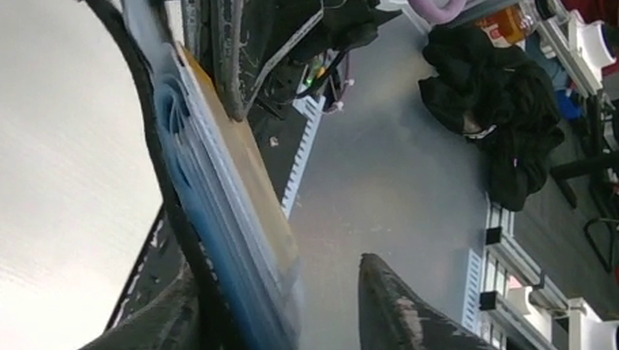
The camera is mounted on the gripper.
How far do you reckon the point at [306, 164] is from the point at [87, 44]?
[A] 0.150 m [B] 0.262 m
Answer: [B]
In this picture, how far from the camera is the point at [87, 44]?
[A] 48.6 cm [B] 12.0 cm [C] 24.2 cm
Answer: [A]
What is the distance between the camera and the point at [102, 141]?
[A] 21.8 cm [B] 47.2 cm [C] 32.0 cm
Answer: [B]
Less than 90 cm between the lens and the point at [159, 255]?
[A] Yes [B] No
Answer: [A]
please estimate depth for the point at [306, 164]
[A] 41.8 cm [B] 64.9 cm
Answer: [B]
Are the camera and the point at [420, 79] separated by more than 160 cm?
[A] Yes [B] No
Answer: [B]
